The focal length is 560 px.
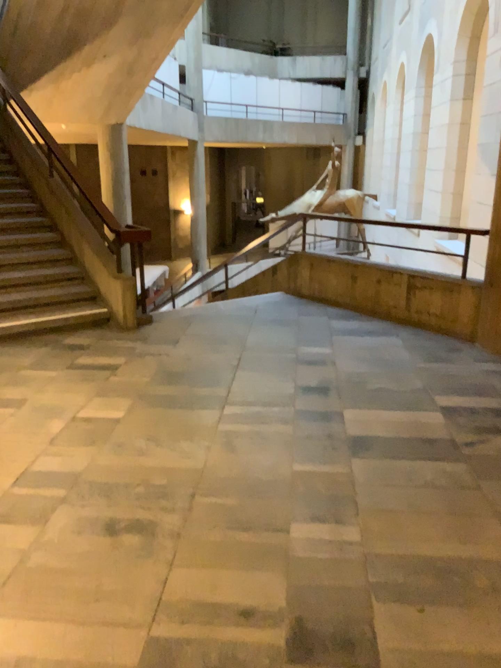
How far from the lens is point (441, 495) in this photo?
264 centimetres

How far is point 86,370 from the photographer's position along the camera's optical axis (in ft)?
13.7

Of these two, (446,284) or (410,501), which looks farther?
(446,284)

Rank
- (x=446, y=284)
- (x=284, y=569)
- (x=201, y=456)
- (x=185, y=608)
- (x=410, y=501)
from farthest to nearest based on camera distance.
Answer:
(x=446, y=284), (x=201, y=456), (x=410, y=501), (x=284, y=569), (x=185, y=608)

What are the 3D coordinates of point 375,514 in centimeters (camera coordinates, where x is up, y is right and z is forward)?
(-84, 56, 249)

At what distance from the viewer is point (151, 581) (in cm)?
209

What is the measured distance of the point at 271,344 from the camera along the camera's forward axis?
4.68 m

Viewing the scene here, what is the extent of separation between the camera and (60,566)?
7.11 feet

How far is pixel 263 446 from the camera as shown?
121 inches

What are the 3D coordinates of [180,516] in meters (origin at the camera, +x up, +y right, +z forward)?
(-0.84, -0.31, 2.47)

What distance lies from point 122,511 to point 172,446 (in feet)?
2.01

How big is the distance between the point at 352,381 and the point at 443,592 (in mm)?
2015

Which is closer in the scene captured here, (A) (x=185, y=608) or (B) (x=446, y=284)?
(A) (x=185, y=608)

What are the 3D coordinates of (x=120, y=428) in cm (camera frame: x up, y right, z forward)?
(-60, -76, 330)

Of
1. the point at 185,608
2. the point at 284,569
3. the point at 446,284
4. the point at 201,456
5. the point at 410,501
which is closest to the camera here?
the point at 185,608

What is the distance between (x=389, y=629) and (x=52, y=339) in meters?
3.75

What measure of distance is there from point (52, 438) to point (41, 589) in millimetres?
1234

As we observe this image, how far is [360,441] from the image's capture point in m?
3.13

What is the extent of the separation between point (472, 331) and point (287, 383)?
1.90 meters

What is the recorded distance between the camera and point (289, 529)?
2377 mm

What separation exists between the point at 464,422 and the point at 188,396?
1748 millimetres

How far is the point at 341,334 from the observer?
4906 mm
